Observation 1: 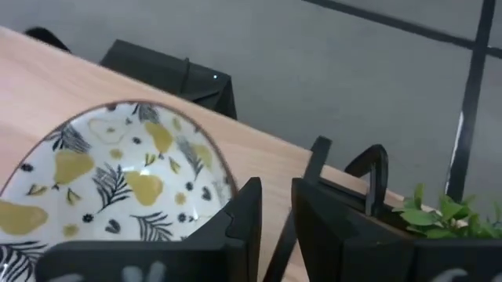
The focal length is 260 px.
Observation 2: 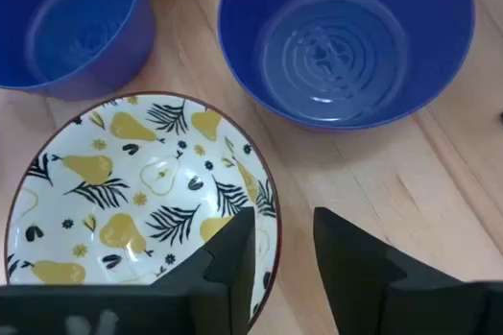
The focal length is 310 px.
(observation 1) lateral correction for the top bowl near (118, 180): left
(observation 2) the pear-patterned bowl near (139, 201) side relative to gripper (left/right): left
